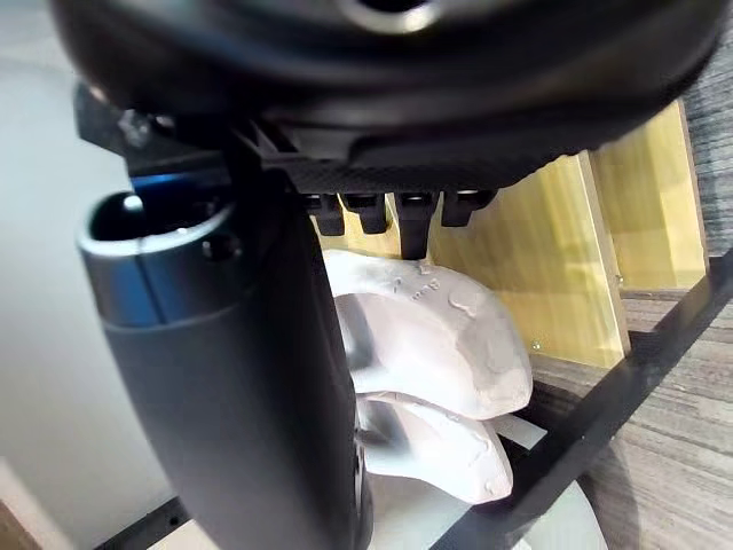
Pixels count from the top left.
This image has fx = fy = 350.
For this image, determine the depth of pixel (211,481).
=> 55 millimetres
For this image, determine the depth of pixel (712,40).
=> 47 millimetres
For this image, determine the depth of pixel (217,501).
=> 56 millimetres
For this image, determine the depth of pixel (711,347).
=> 505 millimetres
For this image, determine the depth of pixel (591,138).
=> 54 millimetres
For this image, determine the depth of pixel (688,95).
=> 413 millimetres
